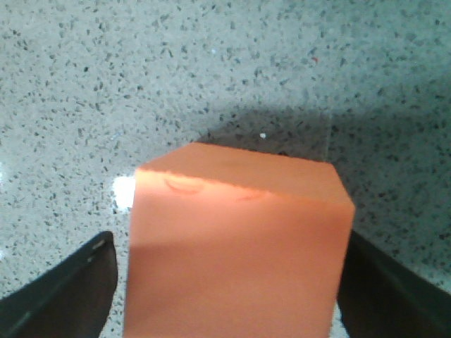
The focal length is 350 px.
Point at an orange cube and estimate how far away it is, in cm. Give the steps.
Pixel: (240, 232)
Edge pixels: (130, 238), (345, 251)
Apparent size = √((345 - 130)² + (251 - 238)²) = 215 px
Actual size ≈ 5.9 cm
Distance = focal length × actual size / apparent size = 350 × 5.9 / 215 = 9.6 cm
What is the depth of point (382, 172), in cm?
14.2
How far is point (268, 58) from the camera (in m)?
0.143
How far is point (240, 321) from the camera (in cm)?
9.7
